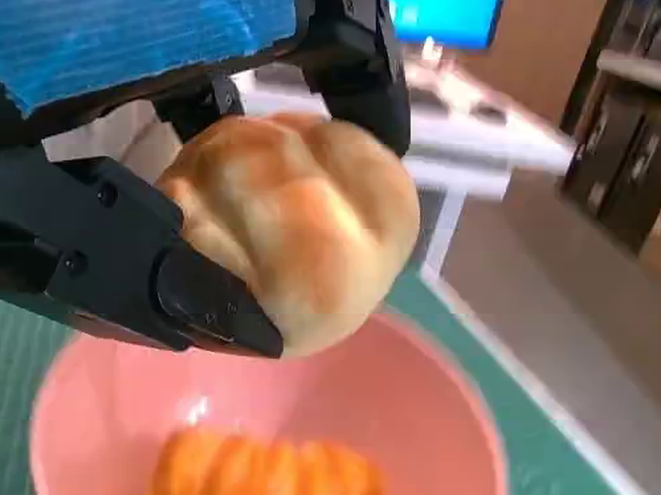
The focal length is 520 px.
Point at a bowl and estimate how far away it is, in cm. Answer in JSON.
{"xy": [443, 400], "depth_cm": 24.3}
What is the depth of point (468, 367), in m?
0.407
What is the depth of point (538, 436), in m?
0.350
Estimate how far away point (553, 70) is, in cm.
267.8
